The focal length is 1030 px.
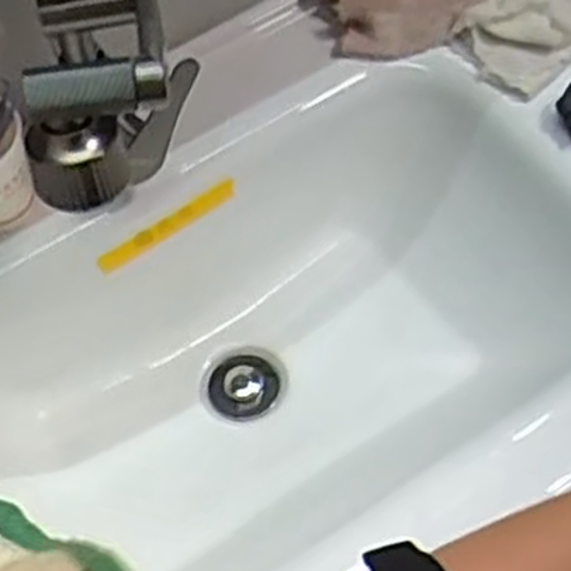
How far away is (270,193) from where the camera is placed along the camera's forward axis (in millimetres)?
819

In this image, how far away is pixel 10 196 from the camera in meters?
0.729

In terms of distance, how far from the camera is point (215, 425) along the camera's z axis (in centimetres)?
82.9

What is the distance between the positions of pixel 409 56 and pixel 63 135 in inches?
14.85

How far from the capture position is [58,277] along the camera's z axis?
30.76 inches

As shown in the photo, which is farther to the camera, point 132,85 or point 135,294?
point 135,294

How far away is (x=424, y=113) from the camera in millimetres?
841

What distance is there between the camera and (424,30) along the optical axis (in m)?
0.829

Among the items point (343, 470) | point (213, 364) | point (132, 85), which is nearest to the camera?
point (132, 85)

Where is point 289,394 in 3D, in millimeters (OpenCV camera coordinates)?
(3, 91, 848)

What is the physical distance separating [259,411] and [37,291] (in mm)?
202

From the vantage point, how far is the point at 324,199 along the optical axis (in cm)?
84.0

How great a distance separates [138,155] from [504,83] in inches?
11.38

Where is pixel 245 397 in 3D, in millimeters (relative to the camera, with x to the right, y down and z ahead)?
(-33, 93, 843)

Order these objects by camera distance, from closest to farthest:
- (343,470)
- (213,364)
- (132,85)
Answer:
(132,85), (343,470), (213,364)

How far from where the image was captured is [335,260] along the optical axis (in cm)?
86.1

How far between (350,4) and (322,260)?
0.203m

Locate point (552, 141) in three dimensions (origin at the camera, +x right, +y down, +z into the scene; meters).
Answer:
(0.199, -0.107, 0.777)

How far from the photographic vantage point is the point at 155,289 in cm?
81.0

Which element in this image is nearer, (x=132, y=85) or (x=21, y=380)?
(x=132, y=85)

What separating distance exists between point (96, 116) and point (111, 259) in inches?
10.14

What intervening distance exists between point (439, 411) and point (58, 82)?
394 millimetres

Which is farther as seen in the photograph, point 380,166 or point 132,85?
point 380,166
